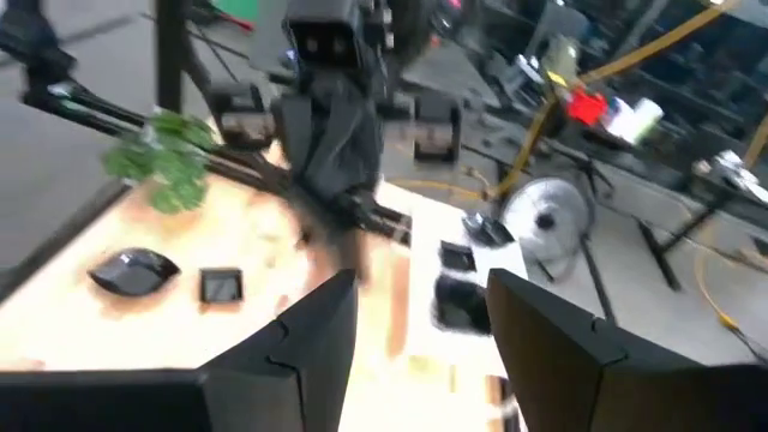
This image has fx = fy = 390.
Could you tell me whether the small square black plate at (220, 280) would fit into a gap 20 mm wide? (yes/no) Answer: No.
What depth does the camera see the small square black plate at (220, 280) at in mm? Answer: 614
